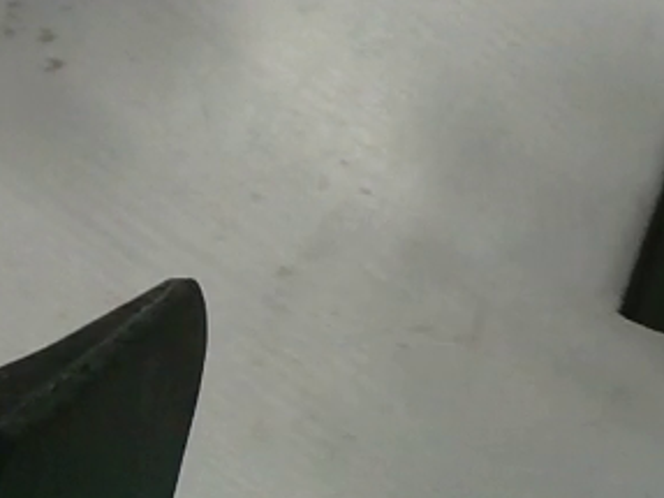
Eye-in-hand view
The nearer to the camera, of point [443, 209] and point [200, 350], is point [200, 350].
From the lens, point [524, 262] is about 222 mm away.
The depth of point [214, 353] is 257 mm.
In camera coordinates, point [350, 147] has a depth of 229 mm.
Seen from the camera, point [447, 142] lies at a depth of 220 mm.
Point [181, 381] is at a depth of 144 mm.
